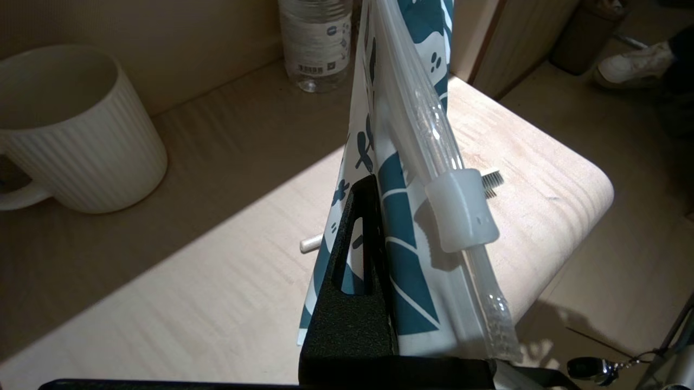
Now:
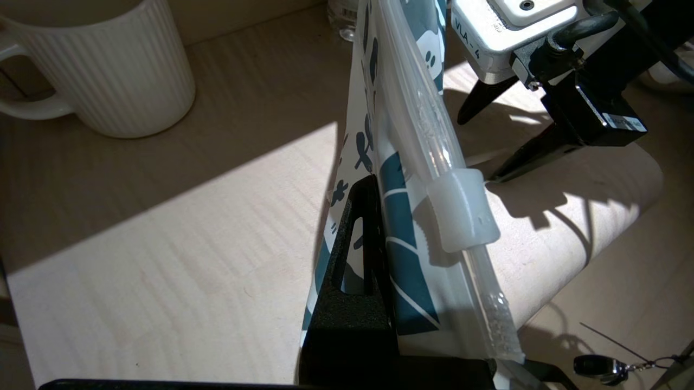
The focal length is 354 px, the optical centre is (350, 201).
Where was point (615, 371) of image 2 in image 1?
[605, 371]
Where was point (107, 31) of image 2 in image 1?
[77, 123]
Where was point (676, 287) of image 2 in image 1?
[661, 274]
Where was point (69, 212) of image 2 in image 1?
[54, 294]
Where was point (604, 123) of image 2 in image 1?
moved
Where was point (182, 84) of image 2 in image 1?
[154, 156]
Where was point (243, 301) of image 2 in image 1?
[230, 360]
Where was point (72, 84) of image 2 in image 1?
[48, 173]
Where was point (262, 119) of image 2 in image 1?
[233, 178]
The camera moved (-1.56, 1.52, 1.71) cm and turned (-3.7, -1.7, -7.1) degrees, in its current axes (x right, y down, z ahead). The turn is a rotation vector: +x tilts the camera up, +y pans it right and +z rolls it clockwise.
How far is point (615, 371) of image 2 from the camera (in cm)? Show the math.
Same point in image 1: (605, 371)
Lens distortion: small
Corrected for the turn = (605, 371) rotated by (3.7, 1.7, 7.1) degrees = (591, 377)
Disparity in x = 591 - 615 = -24 px
Pixels from centre = 591 - 350 = 241 px
Depth = (focal length × move right - pixels from centre × move ahead) / disparity = (354 × (-1.56) - 241 × 1.71) / (-24) = (-552.24 - 412.11) / (-24) = -964.35 / (-24) = 40.2 cm
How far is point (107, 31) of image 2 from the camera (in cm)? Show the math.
Same point in image 1: (77, 123)
Lens distortion: small
Corrected for the turn = (77, 123) rotated by (3.7, 1.7, 7.1) degrees = (101, 68)
Disparity in y = 68 - 31 = 37 px
Pixels from centre = 68 - 201 = -133 px
Depth = (focal length × move down - pixels from centre × move ahead) / disparity = (354 × 1.52 - (-133) × 1.71) / 37 = (538.08 - (-227.43)) / 37 = 765.51 / 37 = 20.7 cm
